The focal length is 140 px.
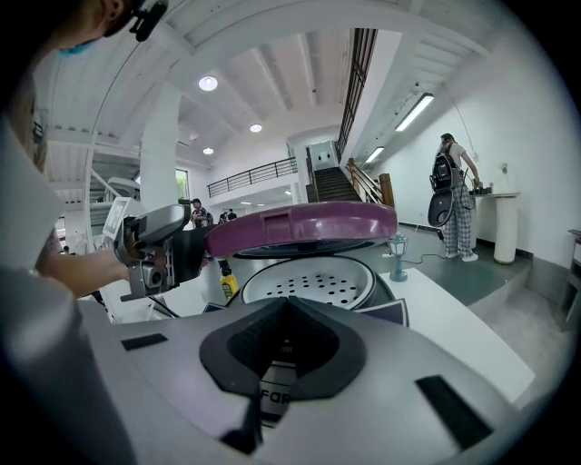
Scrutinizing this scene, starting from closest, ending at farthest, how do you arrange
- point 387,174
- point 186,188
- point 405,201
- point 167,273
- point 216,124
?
point 167,273, point 387,174, point 405,201, point 216,124, point 186,188

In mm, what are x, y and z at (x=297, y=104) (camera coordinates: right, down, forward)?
(305, -6216, 5365)

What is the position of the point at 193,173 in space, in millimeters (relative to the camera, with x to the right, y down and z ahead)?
(-5464, -3193, 6441)

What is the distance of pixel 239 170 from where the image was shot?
7.051m

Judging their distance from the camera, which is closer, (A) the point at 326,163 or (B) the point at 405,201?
(B) the point at 405,201

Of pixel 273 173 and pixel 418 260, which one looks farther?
pixel 273 173

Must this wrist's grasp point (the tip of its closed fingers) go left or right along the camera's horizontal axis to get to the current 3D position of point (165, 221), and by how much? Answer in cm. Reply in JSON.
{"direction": "left", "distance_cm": 12.8}

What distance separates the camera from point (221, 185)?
730.4 cm

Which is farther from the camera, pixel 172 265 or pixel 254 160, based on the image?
pixel 254 160

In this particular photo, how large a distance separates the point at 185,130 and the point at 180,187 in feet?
9.529

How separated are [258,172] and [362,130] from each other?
5.626 meters

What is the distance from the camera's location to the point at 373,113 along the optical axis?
1.695 meters

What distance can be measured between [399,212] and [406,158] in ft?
5.521

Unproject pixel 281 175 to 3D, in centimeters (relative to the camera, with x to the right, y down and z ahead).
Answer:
(-46.1, -274.0, 654.6)

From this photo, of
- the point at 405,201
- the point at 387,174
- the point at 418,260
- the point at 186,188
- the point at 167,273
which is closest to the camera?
the point at 167,273

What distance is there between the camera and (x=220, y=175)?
7287 mm

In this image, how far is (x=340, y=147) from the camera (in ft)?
16.174

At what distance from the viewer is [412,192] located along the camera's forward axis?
277.3cm

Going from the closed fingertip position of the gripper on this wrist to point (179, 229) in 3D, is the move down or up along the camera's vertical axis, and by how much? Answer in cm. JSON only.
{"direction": "up", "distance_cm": 5.5}

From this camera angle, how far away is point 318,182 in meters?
5.098

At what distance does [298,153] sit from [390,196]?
189.8 cm

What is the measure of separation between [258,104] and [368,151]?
5.195 m

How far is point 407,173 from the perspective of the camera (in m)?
2.815

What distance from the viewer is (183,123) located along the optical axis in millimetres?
4300

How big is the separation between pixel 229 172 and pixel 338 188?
244.19 inches

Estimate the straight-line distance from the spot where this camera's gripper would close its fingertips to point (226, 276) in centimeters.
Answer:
41.8

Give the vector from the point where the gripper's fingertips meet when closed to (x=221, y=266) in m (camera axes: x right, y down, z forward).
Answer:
(-0.233, 0.071, 0.332)
